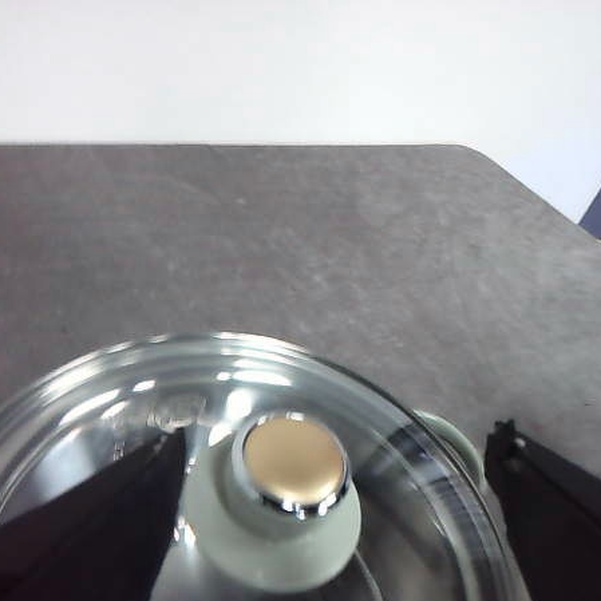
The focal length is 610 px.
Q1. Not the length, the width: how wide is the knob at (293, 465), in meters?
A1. 0.040 meters

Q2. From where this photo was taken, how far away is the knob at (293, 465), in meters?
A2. 0.223 meters

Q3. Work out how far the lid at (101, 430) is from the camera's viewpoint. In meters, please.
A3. 0.299 meters

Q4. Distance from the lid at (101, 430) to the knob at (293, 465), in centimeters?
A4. 12.5 centimeters

